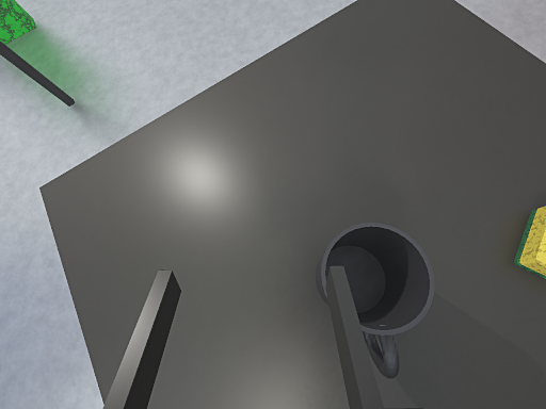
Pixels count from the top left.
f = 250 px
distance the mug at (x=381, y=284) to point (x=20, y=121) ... 229.1 centimeters
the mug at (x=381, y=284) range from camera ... 25.9 centimeters
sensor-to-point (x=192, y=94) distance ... 150.6 centimeters
